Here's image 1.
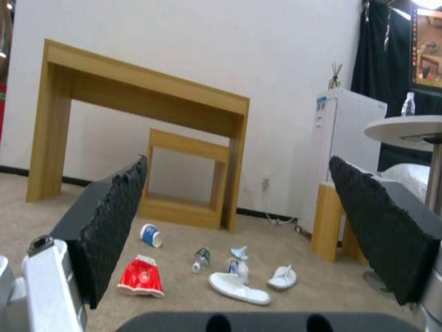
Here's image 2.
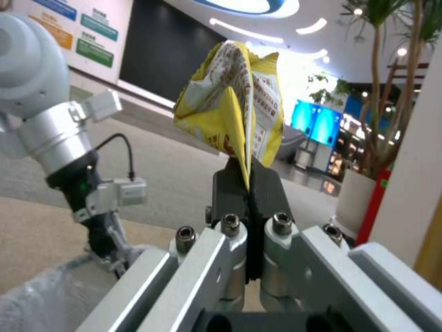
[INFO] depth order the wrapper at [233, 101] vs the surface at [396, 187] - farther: the surface at [396, 187]
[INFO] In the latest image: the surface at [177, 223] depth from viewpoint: 1.20 meters
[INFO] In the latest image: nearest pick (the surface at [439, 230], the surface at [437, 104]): the surface at [439, 230]
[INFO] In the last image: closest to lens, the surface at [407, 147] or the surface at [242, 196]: the surface at [242, 196]
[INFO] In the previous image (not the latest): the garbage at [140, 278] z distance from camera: 0.84 meters
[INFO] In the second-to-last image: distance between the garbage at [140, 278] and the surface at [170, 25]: 1.94 meters
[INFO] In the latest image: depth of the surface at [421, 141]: 1.49 meters
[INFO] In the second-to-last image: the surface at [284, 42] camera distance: 2.49 meters
